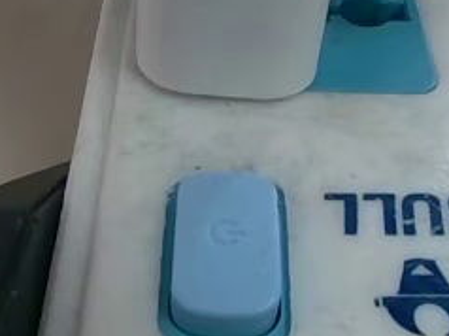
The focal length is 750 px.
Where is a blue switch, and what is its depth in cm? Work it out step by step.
Pixel: (223, 255)
Endpoints: (163, 259), (287, 259)
Size in the image = 287 - 163 = 124 px
True size ≈ 1.3 cm
Depth = focal length * true size / size in the image = 750 * 1.3 / 124 = 7.9 cm
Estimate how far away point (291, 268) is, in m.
0.079
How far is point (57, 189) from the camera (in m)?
0.089
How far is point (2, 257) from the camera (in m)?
0.073
